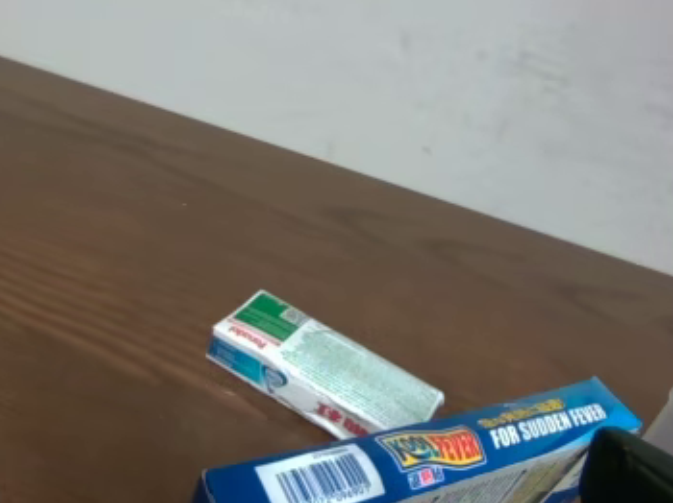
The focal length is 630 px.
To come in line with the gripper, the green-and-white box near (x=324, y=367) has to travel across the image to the left.
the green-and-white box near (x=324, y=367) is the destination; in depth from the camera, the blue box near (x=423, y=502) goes farther
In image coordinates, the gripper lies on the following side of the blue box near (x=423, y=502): left.
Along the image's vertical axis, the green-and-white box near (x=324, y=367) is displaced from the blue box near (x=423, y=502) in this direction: up.
